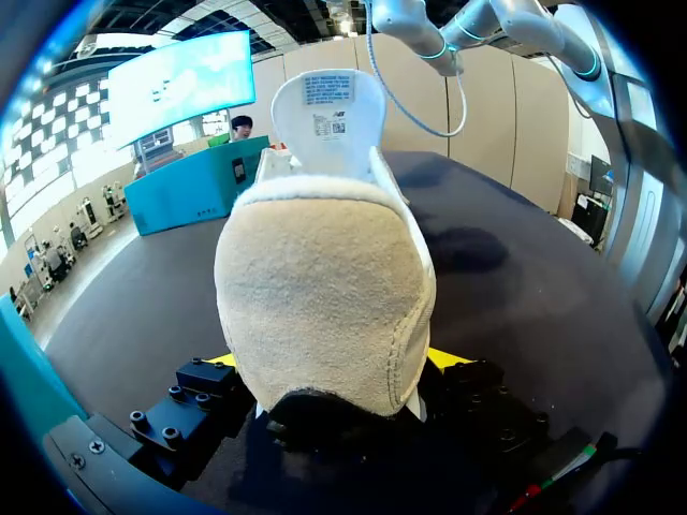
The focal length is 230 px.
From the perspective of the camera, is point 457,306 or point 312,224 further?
point 457,306

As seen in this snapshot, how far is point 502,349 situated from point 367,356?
135 mm

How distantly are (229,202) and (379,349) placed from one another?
0.446m

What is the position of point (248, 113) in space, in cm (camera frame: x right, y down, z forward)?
(-105.3, -170.0, 201.2)

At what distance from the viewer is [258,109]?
6.570 feet

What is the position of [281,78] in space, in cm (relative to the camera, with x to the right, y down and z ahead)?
(-64.0, -198.1, 178.5)

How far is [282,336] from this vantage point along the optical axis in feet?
0.169

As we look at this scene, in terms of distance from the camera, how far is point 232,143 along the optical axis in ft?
1.313

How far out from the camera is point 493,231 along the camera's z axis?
26.0 cm

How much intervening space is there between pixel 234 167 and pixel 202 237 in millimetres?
183

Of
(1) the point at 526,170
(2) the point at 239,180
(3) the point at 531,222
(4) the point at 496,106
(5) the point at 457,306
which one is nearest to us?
(5) the point at 457,306

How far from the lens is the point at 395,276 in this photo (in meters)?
0.051

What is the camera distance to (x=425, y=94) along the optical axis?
1557 mm

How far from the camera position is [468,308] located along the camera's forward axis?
0.161m

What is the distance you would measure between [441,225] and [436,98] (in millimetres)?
2077

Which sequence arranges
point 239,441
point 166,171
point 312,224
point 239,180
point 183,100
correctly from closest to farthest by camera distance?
point 312,224 → point 239,441 → point 166,171 → point 239,180 → point 183,100

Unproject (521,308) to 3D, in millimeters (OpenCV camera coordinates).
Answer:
(155, 39, 148)

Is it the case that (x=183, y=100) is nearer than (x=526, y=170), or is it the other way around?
(x=183, y=100)

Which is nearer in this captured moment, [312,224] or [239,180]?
[312,224]

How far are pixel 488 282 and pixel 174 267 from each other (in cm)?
38.5

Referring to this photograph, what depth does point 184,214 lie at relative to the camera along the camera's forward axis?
15.23 inches

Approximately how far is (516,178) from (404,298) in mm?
2736

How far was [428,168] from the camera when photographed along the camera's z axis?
581mm
